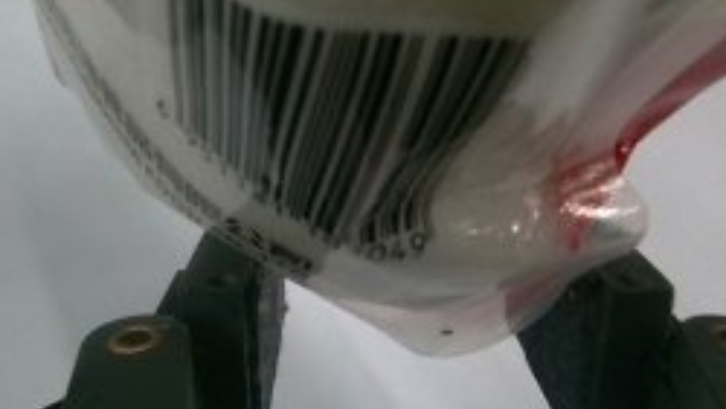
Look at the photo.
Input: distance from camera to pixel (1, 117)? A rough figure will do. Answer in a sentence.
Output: Along the camera's viewing axis, pixel (1, 117) is 0.26 m out.
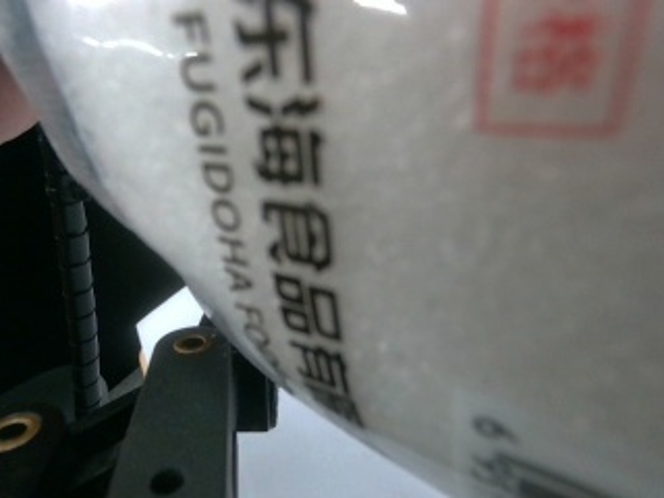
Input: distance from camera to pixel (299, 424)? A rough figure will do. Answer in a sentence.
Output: Along the camera's viewing axis, pixel (299, 424) is 0.26 m out.
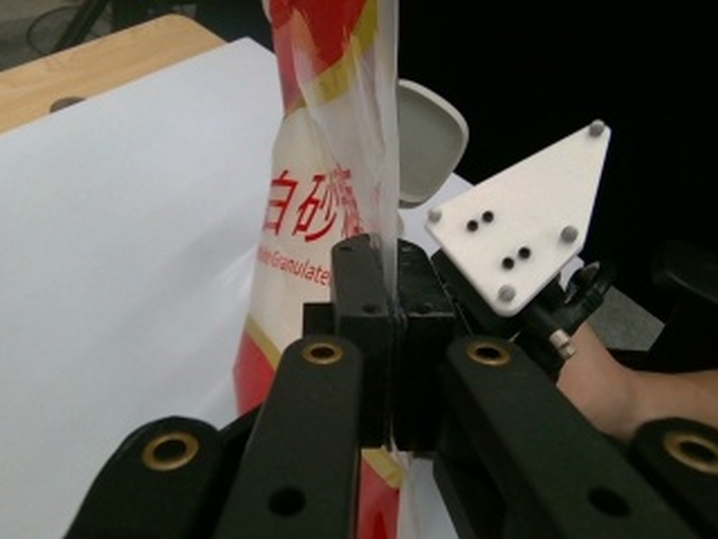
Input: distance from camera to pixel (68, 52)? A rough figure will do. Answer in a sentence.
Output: Along the camera's viewing axis, pixel (68, 52) is 0.50 m out.
